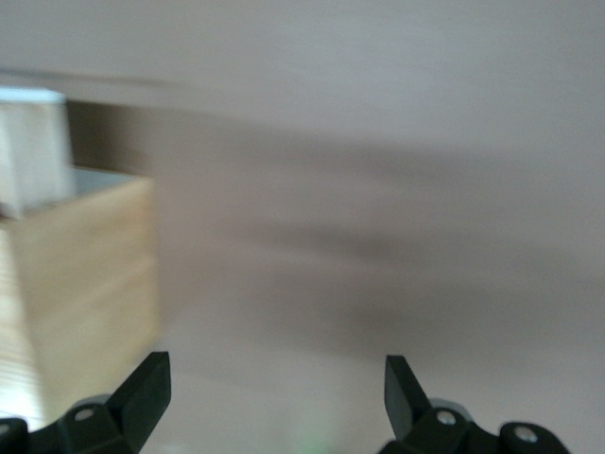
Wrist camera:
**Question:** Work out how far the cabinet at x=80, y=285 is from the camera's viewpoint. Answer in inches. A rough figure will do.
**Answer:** Depth: 16 in.

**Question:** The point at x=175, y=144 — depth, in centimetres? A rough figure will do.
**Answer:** Estimated at 46 cm.

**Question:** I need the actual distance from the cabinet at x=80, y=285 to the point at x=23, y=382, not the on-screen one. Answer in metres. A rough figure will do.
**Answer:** My estimate is 0.11 m.

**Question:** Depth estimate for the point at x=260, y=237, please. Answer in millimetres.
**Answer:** Its depth is about 481 mm.

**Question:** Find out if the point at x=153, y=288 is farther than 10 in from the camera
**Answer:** yes

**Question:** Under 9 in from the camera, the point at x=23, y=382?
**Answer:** no

